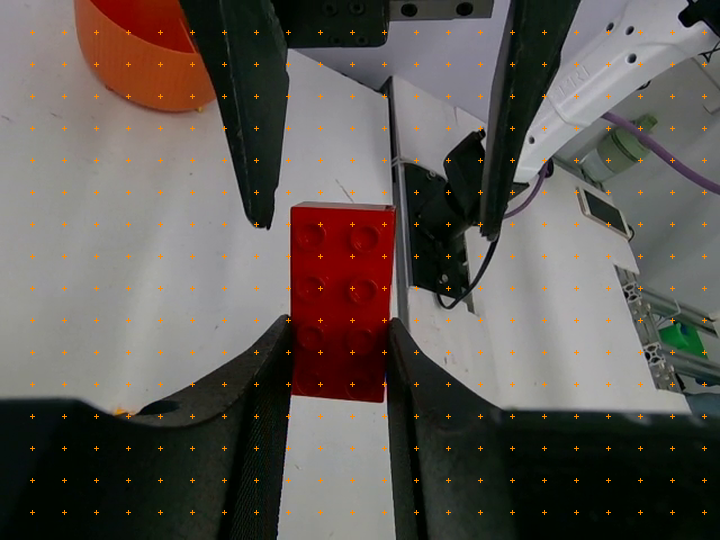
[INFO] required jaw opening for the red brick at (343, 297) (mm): 30
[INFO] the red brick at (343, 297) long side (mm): 61
